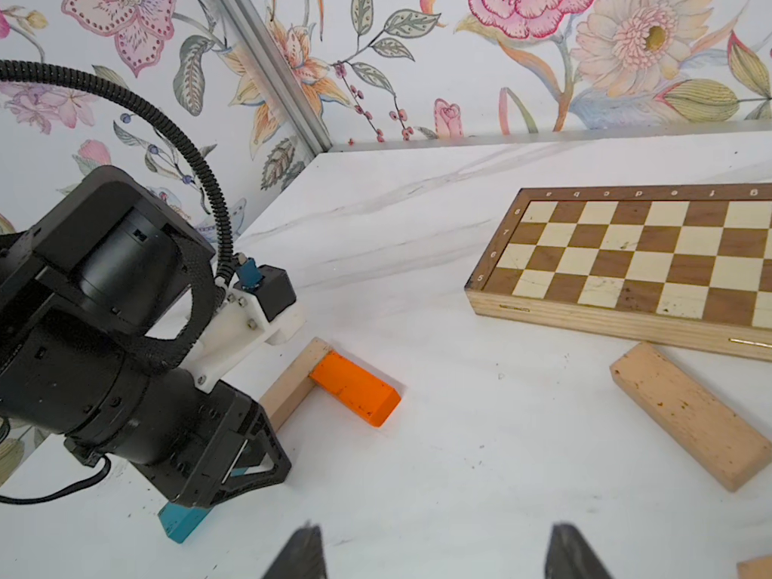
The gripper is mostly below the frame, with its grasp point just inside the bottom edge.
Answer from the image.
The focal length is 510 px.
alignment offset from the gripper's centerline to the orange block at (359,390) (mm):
left by 59, then down by 173
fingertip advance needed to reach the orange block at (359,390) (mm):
259
